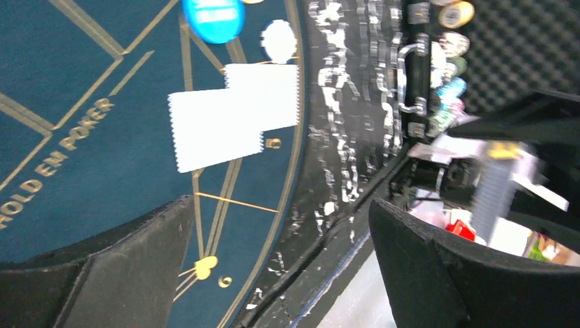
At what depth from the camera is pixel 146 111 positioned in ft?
0.682

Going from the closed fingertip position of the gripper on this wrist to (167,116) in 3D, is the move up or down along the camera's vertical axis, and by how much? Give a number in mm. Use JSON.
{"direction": "up", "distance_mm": 55}

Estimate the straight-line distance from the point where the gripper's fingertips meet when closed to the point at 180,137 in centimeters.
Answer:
12.0

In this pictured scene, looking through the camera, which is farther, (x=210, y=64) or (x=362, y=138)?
(x=362, y=138)

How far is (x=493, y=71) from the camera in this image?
619 mm

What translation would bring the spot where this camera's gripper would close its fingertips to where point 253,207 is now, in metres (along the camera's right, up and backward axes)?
(-0.030, -0.024, -0.155)

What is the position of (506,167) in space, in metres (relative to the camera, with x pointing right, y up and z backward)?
(0.150, -0.001, -0.197)

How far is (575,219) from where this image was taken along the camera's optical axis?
23.8 cm

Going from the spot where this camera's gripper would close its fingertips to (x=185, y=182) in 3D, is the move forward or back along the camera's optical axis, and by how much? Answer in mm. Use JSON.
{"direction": "forward", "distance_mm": 93}

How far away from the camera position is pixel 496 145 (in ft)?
0.753

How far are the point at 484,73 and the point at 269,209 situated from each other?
595 mm

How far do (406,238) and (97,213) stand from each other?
0.194 meters

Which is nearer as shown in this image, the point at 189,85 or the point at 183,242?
the point at 183,242

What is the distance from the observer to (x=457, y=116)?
0.659 meters

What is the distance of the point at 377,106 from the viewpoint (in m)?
0.465

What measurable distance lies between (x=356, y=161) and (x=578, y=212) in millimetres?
254

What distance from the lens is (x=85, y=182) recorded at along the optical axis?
0.189 meters

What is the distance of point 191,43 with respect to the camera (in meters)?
0.221

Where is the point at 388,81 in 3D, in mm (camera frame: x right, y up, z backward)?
(167, 137, -474)

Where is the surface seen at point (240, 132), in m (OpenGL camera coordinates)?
(-0.040, 0.032, -0.271)

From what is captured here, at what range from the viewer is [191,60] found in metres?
0.224

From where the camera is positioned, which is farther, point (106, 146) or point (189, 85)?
point (189, 85)

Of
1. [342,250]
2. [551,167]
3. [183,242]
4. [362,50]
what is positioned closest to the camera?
[183,242]

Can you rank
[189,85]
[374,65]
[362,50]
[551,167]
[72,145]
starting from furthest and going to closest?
[374,65], [362,50], [551,167], [189,85], [72,145]

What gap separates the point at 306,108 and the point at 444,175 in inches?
14.76

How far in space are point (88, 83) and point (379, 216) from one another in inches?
7.28

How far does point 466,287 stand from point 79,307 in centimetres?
9.0
